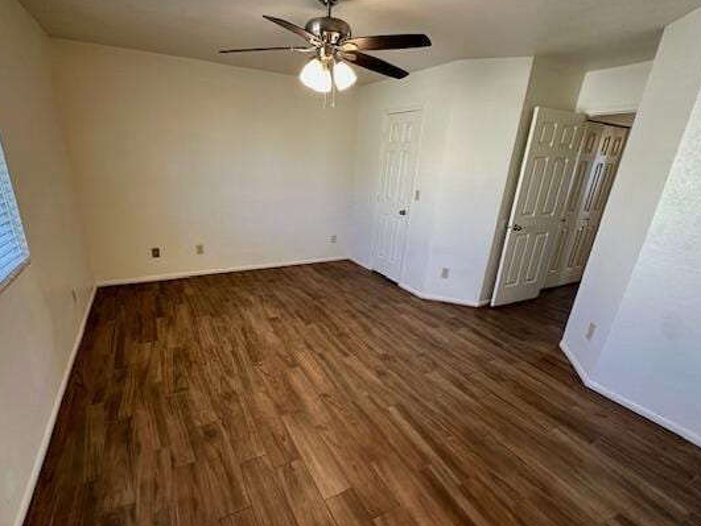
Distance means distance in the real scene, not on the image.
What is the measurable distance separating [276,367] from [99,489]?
1208mm

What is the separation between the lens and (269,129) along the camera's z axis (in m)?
4.10

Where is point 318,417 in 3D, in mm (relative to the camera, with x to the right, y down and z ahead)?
(-203, 950, 1979)

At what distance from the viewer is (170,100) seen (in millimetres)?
3464

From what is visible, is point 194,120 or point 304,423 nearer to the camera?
point 304,423

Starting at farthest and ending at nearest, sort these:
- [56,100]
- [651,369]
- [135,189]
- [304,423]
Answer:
[135,189] → [56,100] → [651,369] → [304,423]

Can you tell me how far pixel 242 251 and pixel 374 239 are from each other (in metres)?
1.81

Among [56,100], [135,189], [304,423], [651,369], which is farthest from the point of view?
[135,189]

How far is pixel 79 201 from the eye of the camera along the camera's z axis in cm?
321

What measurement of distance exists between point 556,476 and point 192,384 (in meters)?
2.19

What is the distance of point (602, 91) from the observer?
343cm

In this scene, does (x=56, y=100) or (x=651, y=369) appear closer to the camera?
(x=651, y=369)

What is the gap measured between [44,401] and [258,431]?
3.79 ft

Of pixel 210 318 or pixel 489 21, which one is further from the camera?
pixel 210 318

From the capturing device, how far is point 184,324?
2.88 meters

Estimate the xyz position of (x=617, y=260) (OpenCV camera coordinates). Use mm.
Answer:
(1899, -8, 2548)

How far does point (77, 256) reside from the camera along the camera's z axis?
9.23 ft

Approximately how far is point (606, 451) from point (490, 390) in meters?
0.66

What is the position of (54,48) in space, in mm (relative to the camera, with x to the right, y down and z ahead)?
(-2680, -1935, 2879)

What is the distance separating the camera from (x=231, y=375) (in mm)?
2282

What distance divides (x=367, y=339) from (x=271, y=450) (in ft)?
4.52

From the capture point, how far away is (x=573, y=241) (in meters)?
4.45

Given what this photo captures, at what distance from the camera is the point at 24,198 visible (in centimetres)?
178
